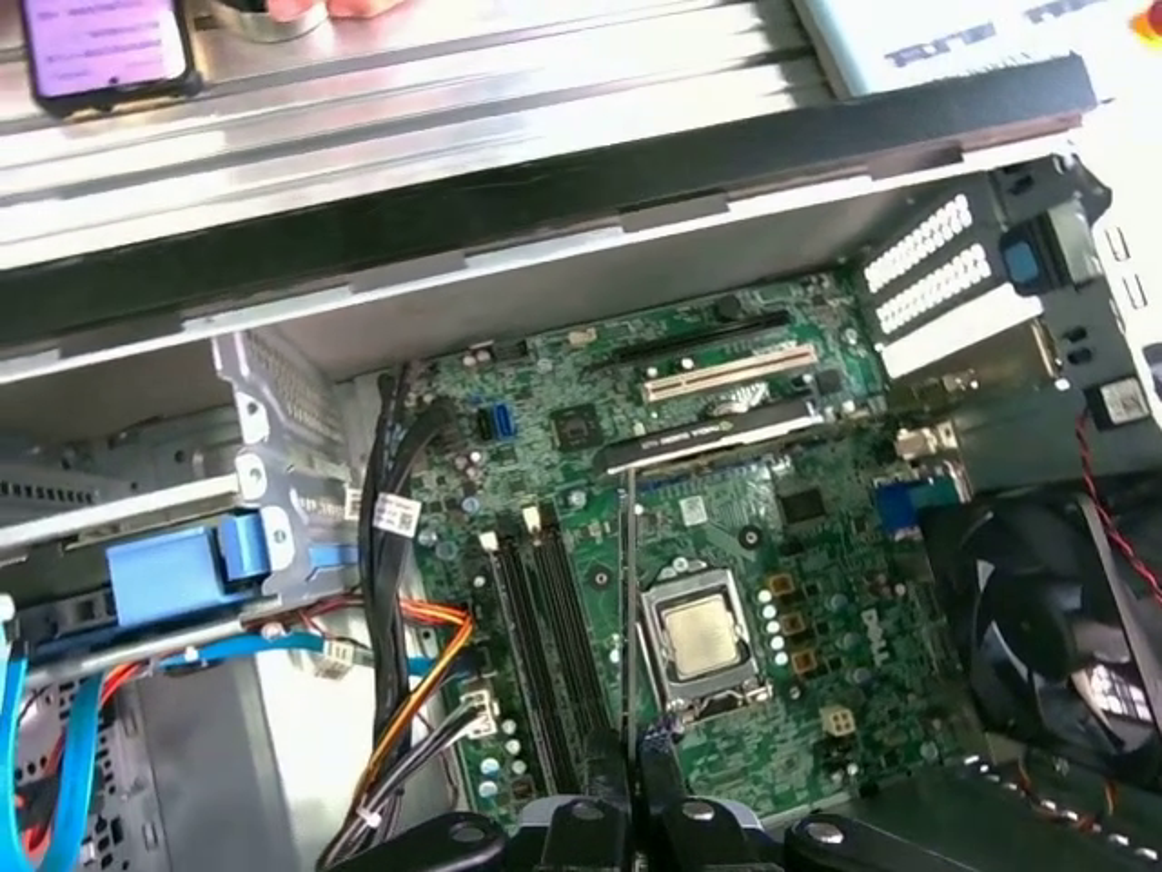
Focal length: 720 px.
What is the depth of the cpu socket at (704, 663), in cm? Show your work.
Real size: about 6.4 cm
Edges: (678, 579), (719, 712)
Size in the image = sqrt((719 - 678)^2 + (712 - 579)^2) = 139 px
Distance = focal length * real size / size in the image = 720 * 6.4 / 139 = 33.2 cm
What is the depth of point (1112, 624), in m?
0.22
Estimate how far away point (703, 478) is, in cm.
34.8
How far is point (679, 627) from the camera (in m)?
0.33
